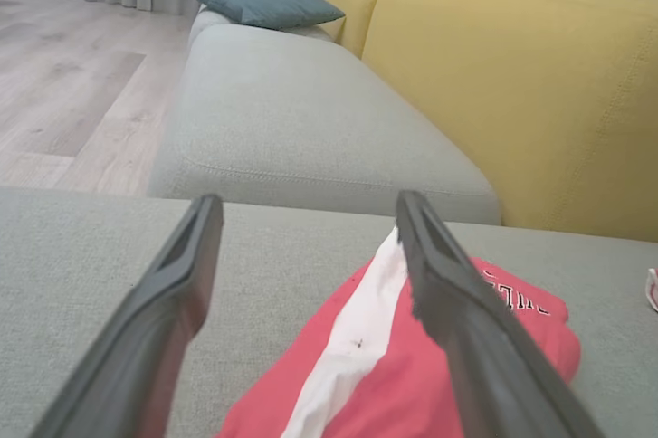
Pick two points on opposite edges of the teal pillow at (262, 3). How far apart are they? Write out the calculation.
Physical size ≈ 55.1 cm
Opposite edges: (199, 1), (335, 7)
Size in the image = √((335 - 199)² + (7 - 1)²) = 136 px
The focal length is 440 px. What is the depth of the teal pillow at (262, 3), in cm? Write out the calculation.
Depth = focal length × physical size / size in the image = 440 × 55.1 / 136 = 178.3 cm
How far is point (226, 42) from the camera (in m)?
1.240
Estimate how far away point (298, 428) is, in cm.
19.2
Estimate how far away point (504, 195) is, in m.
0.795
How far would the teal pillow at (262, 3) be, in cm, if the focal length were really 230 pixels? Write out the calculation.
Depth = focal length × physical size / size in the image = 230 × 55.1 / 136 = 93.2 cm
